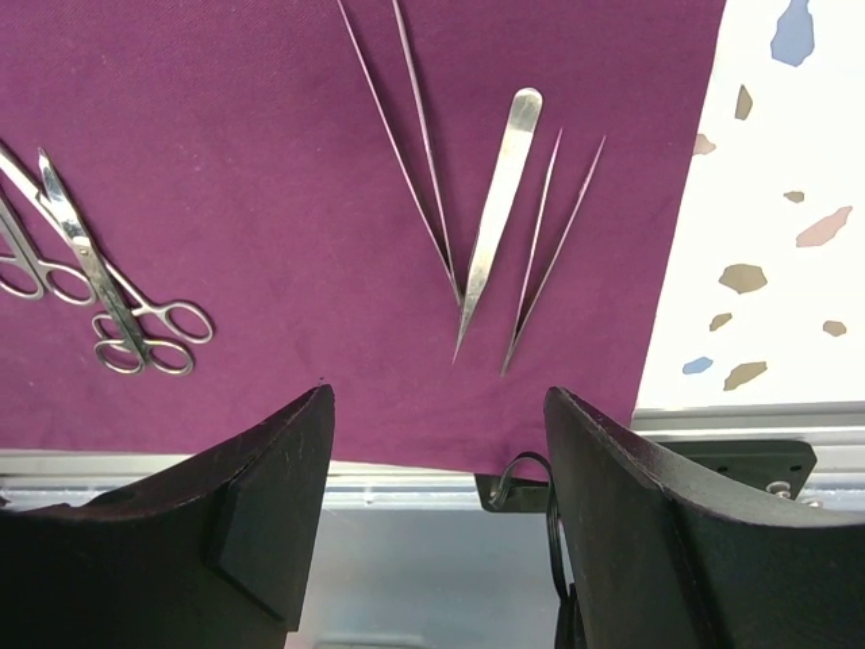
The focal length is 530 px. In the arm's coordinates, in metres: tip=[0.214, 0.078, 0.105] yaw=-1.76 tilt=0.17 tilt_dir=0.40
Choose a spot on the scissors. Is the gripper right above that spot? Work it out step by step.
Scissors: at (123, 304)
Spot straight below the gripper: (462, 220)
Offset right in the image ~ -0.172 m
Offset up in the image ~ -0.056 m
Image right, in the arm's axes = (cos(yaw), sin(yaw)) = (cos(-1.76), sin(-1.76)) = (-0.188, -0.982)
Image up, in the arm's axes = (-sin(yaw), cos(yaw)) = (0.982, -0.188)
Move = offset right * image right + offset up * image up = -0.172 * (-0.188, -0.982) + (-0.056) * (0.982, -0.188) = (-0.023, 0.179) m
Goal = tip + move = (0.214, 0.078) + (-0.023, 0.179) = (0.191, 0.257) m
Length of the move = sqrt((-0.023)**2 + 0.179**2) = 0.180 m
Lined up (within 0.02 m)? 0.180 >= 0.02, so no
